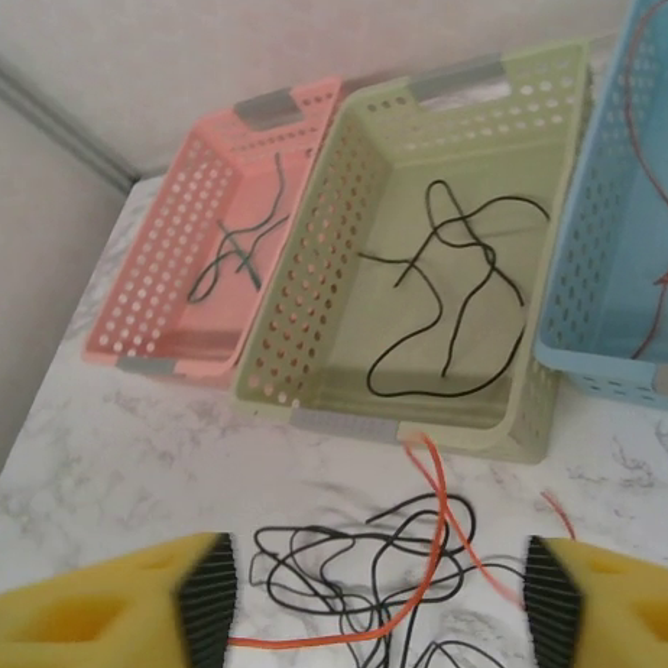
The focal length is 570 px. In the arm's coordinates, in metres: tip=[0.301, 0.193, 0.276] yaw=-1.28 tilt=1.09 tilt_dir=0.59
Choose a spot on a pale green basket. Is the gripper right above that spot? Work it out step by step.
Pale green basket: pixel (490, 126)
Spot straight below the gripper: (636, 653)
Error right in the image ~ -0.025 m
Error up in the image ~ 0.377 m
Image right, in the arm's axes = (cos(yaw), sin(yaw)) = (cos(-1.28), sin(-1.28)) = (0.287, -0.958)
Image up, in the arm's axes = (-sin(yaw), cos(yaw)) = (0.958, 0.287)
Move = error right * image right + error up * image up = -0.025 * (0.287, -0.958) + 0.377 * (0.958, 0.287) = (0.354, 0.132) m
Goal = tip + move = (0.301, 0.193) + (0.354, 0.132) = (0.655, 0.325) m
Length of the move = sqrt(0.354**2 + 0.132**2) = 0.378 m
Lined up (within 0.02 m)? 0.378 >= 0.02, so no
